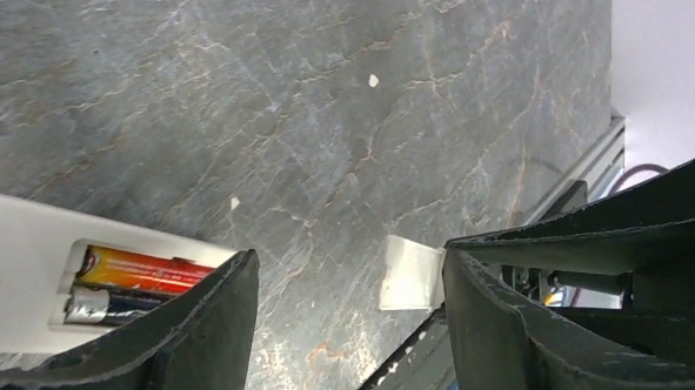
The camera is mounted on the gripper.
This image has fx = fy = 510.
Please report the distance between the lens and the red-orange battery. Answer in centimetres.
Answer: 13.7 centimeters.
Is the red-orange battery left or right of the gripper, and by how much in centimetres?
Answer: 6.3 centimeters left.
